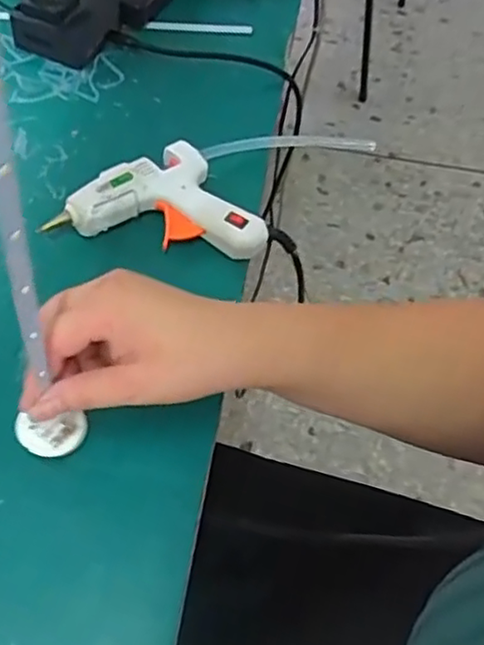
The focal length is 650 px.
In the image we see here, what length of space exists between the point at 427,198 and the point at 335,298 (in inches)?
14.15

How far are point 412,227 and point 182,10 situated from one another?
989 mm

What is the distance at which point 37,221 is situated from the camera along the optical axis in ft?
1.523

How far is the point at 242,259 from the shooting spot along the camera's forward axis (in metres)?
0.471

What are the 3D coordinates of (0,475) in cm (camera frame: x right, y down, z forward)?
(-13.8, 8.8, 35.3)

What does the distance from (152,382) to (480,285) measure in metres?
1.230

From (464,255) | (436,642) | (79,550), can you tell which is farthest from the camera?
(464,255)

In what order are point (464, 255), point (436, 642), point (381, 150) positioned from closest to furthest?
point (436, 642) → point (464, 255) → point (381, 150)

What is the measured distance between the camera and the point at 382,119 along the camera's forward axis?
5.732 feet

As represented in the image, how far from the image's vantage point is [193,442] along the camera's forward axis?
0.369 meters

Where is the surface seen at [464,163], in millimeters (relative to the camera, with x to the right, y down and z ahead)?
(512, -376, 1671)

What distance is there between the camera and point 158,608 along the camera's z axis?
1.085ft

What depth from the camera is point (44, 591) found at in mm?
325

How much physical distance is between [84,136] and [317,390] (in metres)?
0.295

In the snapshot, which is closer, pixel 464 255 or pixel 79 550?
pixel 79 550

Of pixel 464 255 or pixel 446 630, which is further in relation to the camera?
pixel 464 255

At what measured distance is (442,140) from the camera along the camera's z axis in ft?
5.642

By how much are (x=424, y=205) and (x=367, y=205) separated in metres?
0.123

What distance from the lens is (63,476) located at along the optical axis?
0.357 m

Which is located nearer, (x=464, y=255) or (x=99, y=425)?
(x=99, y=425)

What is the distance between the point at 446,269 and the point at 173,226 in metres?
1.092

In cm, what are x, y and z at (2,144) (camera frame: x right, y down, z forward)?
(-19.3, -14.3, 50.4)

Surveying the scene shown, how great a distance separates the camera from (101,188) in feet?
1.495
